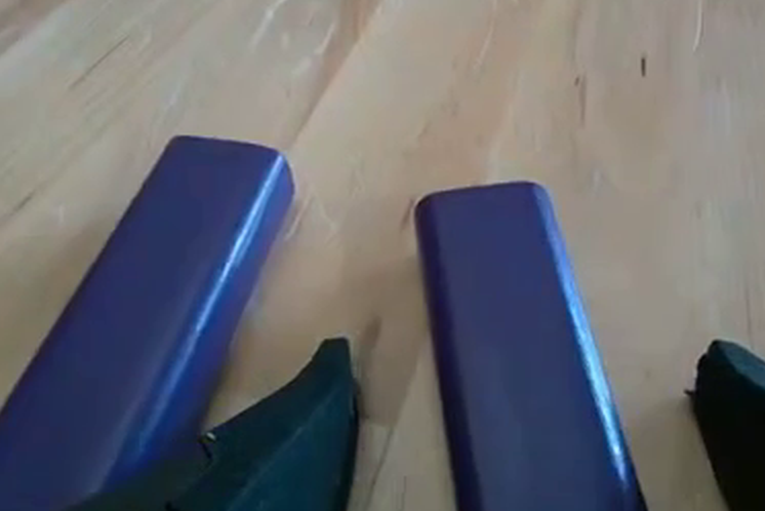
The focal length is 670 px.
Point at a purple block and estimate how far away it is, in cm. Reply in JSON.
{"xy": [526, 395], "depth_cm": 9.4}
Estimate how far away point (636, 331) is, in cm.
11.7
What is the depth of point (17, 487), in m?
0.08
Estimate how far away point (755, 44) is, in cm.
16.3
